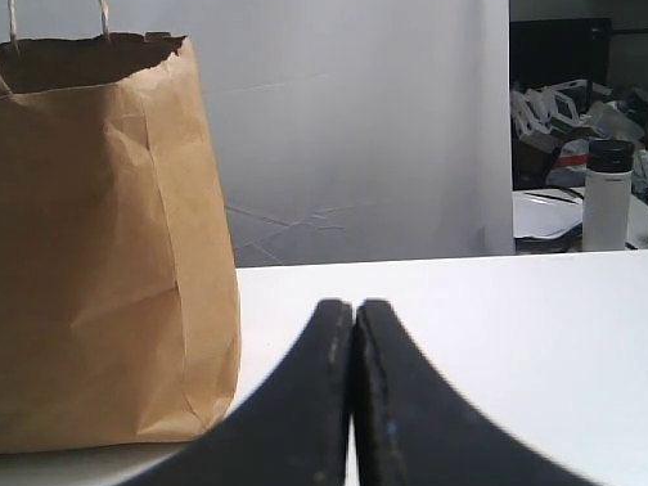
(1) When you look at this photo, can you tell me which of the two, the point at (584, 57) or the paper bag at pixel (77, 241), is positioned farther away from the camera that took it?
Solution: point at (584, 57)
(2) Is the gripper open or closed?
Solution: The gripper is closed, with its two dark fingers together.
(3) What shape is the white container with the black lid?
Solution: A tall cylinder
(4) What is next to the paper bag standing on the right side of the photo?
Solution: The paper bag is on the left side of the photo, not the right.
